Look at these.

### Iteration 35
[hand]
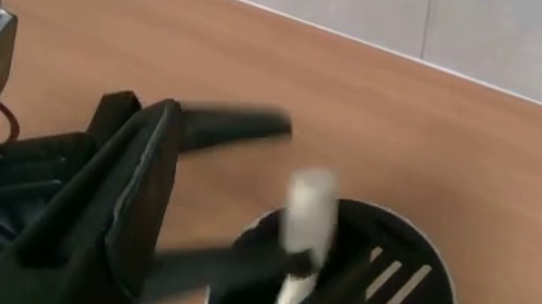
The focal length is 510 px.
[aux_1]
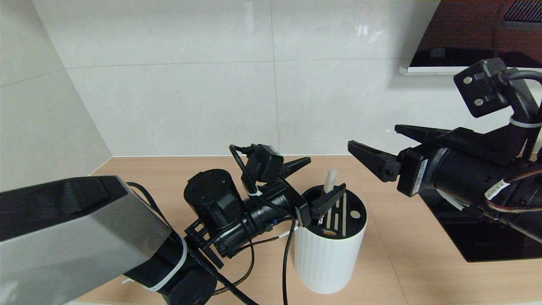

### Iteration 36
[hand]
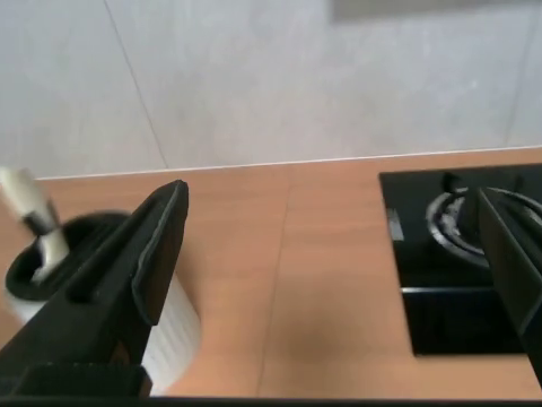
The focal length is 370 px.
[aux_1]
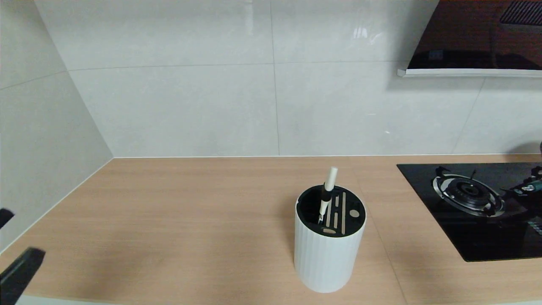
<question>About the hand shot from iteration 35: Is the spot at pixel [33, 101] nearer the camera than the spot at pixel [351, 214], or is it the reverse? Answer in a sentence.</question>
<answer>I'd say the spot at pixel [351, 214].</answer>
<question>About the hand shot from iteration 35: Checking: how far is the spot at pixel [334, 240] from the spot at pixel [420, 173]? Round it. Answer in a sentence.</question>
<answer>It's about 34cm.</answer>
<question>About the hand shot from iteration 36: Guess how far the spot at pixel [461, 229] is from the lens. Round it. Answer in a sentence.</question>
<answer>It's 59cm away.</answer>
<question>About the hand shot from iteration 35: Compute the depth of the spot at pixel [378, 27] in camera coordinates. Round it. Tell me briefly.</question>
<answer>Estimated at 74cm.</answer>
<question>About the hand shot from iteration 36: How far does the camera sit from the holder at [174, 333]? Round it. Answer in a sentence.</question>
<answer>It's roughly 47cm from the lens.</answer>
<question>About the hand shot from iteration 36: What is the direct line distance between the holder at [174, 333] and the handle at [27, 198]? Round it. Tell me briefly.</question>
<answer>Somewhere around 22cm.</answer>
